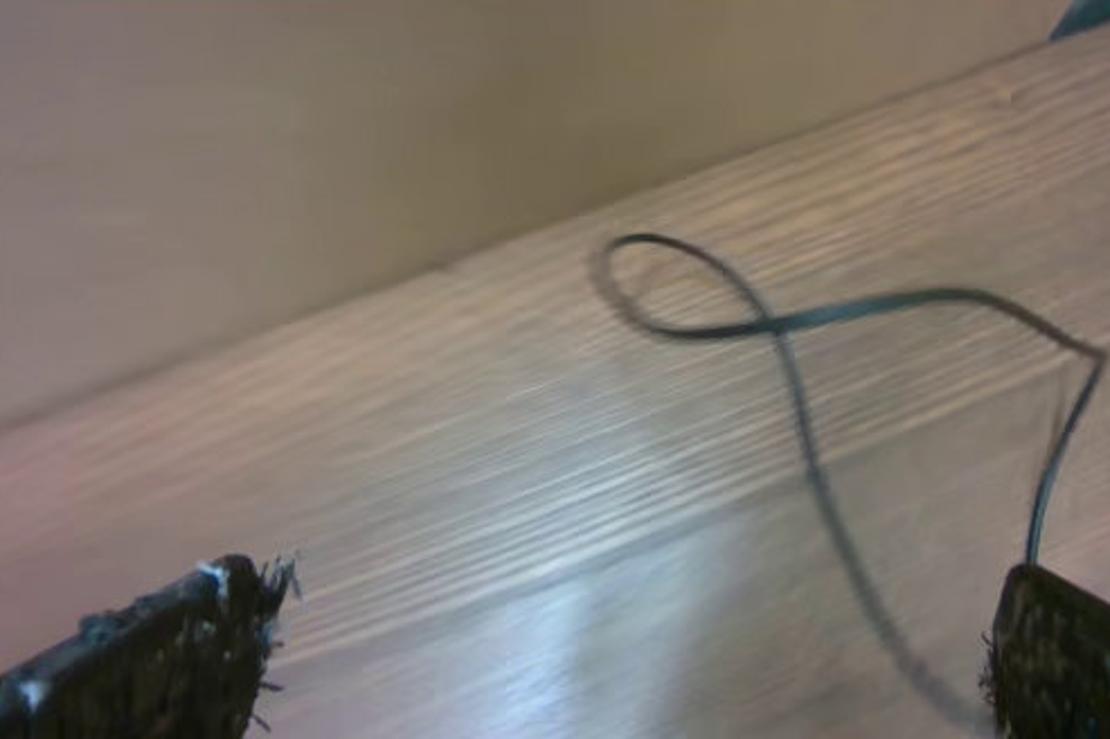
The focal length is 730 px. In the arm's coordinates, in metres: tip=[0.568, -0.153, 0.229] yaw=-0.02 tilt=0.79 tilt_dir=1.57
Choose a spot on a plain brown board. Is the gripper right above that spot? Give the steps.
Plain brown board: at (257, 111)
Spot straight below the gripper: (657, 605)
Error right in the image ≈ -0.142 m
Error up in the image ≈ 0.164 m
Image right, in the arm's axes = (cos(yaw), sin(yaw)) = (cos(-0.02), sin(-0.02)) = (1.000, -0.020)
Image up, in the arm's axes = (-sin(yaw), cos(yaw)) = (0.020, 1.000)
Move = error right * image right + error up * image up = -0.142 * (1.000, -0.020) + 0.164 * (0.020, 1.000) = (-0.139, 0.167) m
New position = tip + move = (0.568, -0.153) + (-0.139, 0.167) = (0.429, 0.014) m
Length of the move = sqrt((-0.139)^2 + 0.167^2) = 0.217 m
Lined up (within 0.02 m)? 0.217 >= 0.02, so no
